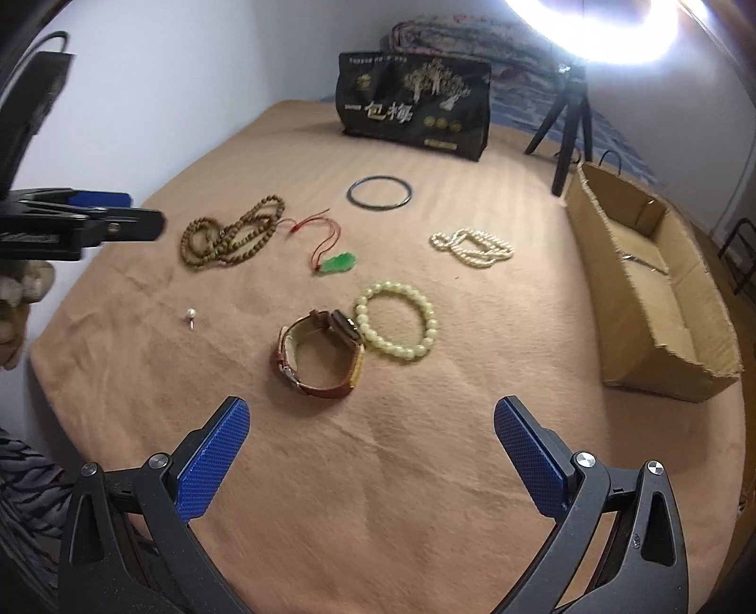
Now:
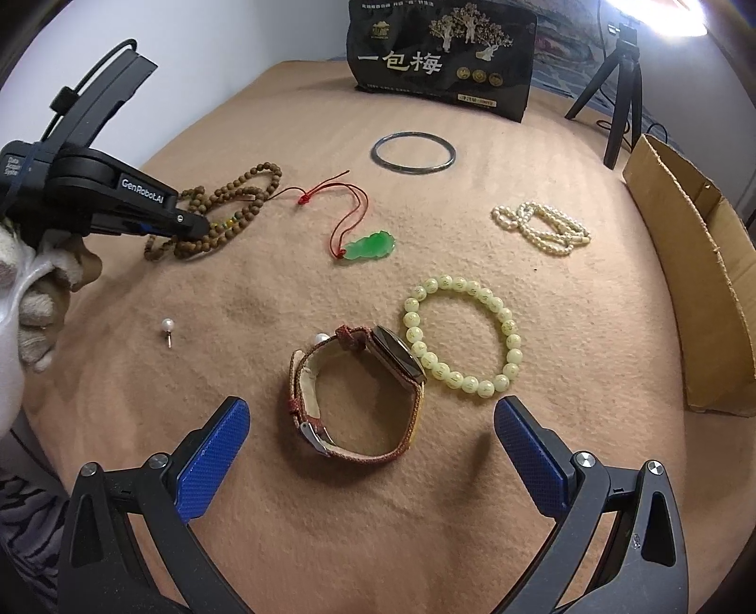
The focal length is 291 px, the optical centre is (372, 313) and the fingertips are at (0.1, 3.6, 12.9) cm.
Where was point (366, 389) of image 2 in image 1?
[328, 354]
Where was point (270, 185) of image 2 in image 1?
[277, 212]
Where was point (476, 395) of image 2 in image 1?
[402, 358]
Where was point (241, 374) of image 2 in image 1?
[245, 344]
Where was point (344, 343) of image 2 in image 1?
[314, 321]
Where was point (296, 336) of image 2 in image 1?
[285, 320]
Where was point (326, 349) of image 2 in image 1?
[303, 325]
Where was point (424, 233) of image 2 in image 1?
[378, 254]
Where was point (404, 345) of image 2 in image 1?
[351, 322]
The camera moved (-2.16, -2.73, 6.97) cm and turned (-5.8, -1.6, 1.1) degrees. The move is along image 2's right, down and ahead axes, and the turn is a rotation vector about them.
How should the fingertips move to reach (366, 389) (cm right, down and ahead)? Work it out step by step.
Same point in image 1: (328, 354)
Lens distortion: small
Corrected for the turn = (328, 354) rotated by (5.8, 1.6, -1.1) degrees = (337, 325)
Shift in y = 325 - 389 = -64 px
Pixels from centre = 325 - 313 = 12 px
Depth = (focal length × move down - pixels from centre × move ahead) / shift = (291 × (-2.73) - 12 × 6.97) / (-64) = (-794.43 - 83.64) / (-64) = -878.07 / (-64) = 13.7 cm
Right of the camera = (x - centre x) × depth / focal length = (366 - 372) × 13.7 / 291 = -0.3 cm
Down from the camera = (y - centre y) × depth / focal length = (389 - 313) × 13.7 / 291 = 3.6 cm
From the fingertips = (right, down, depth) - fingertips = (-0.3, 3.6, 13.7) - (0.1, 3.6, 12.9) = (-0.4, 0.0, 0.8) cm
Would closing now pinch that exact spot? maybe
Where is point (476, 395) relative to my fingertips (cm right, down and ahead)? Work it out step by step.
Same point in image 1: (402, 358)
Lens distortion: too large to triangulate
Depth ≈ 12.2 cm
Right of the camera ≈ 4.7 cm
Down from the camera ≈ 3.7 cm
From the fingertips = (right, down, depth) - fingertips = (4.7, 3.7, 12.2) - (0.1, 3.6, 12.9) = (4.6, 0.1, -0.7) cm
Would closing now pinch that exact spot? maybe
